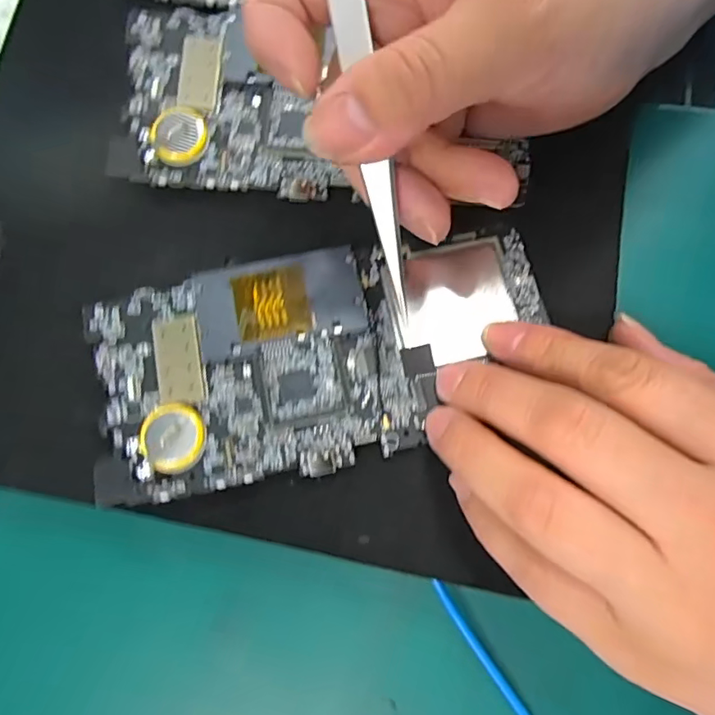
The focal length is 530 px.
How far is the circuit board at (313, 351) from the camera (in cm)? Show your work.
Opposite edges: (108, 399), (549, 320)
True size ≈ 15.3 cm
Size in pixels = √((549 - 108)² + (399 - 320)²) = 448 px
Distance from the camera = focal length × true size / size in pixels = 530 × 15.3 / 448 = 18.1 cm
